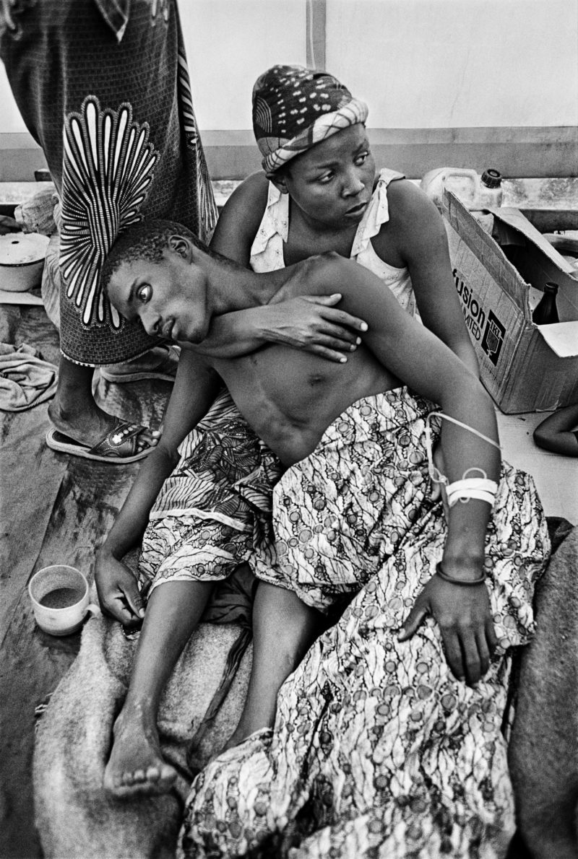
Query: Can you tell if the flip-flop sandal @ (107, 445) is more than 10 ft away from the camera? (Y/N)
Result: N
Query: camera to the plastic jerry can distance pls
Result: Depth: 9.1 ft.
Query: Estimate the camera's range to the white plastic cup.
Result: Maybe 6.3 ft.
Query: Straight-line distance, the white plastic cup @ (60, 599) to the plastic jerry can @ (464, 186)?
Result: Close to 4.9 ft.
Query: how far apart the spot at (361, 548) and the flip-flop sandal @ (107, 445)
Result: Just about 2.7 ft.
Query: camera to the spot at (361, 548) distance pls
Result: The depth is 5.4 ft.
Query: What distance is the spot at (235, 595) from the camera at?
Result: Depth: 5.9 ft.
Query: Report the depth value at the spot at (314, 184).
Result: Close to 5.4 ft.
